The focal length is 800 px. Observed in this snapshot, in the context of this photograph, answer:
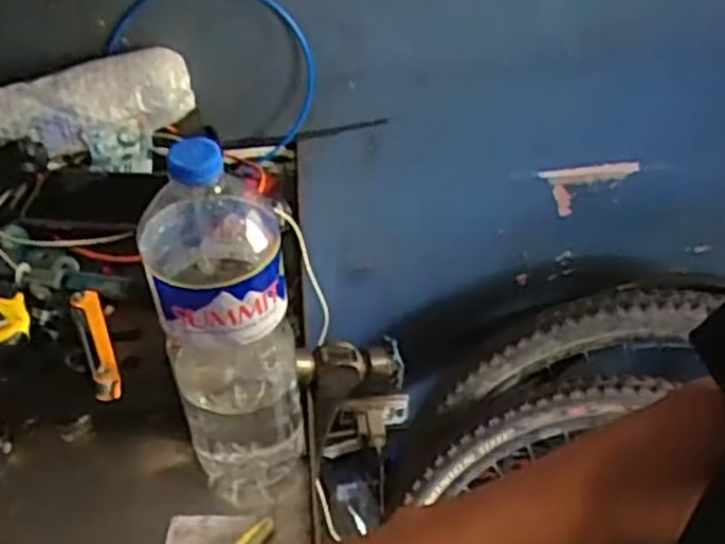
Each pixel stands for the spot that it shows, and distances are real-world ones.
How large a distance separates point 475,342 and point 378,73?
1.658 ft

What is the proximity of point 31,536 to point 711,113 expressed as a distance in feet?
2.83

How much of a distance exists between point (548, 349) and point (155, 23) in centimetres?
63.8

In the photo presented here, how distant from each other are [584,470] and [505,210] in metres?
0.67

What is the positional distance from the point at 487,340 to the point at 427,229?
26.8 cm

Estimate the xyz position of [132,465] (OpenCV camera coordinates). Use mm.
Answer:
(-192, 162, 668)

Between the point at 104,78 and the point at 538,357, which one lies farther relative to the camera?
the point at 538,357

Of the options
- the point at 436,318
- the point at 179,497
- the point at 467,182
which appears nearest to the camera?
the point at 179,497

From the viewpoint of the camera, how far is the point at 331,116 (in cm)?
94.3

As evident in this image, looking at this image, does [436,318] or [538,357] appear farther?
[436,318]

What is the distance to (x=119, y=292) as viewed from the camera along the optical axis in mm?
714

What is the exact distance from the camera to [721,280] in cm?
120.0

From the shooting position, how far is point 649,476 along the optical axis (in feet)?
1.41

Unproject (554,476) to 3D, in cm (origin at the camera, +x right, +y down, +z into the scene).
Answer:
(10.6, 11.3, 44.4)

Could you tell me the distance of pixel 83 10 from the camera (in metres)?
0.83

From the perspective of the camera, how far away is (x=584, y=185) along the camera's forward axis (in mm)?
1052

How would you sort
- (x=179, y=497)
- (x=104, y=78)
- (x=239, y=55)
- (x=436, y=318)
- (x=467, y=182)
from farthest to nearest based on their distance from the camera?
1. (x=436, y=318)
2. (x=467, y=182)
3. (x=239, y=55)
4. (x=104, y=78)
5. (x=179, y=497)

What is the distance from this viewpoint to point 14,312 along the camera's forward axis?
684 mm

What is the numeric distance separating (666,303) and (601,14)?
1.367 feet

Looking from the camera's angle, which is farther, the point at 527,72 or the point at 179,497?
the point at 527,72

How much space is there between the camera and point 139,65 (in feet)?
2.66

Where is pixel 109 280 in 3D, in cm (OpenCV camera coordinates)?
(-22.7, 0.8, 71.5)

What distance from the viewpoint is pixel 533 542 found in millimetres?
426
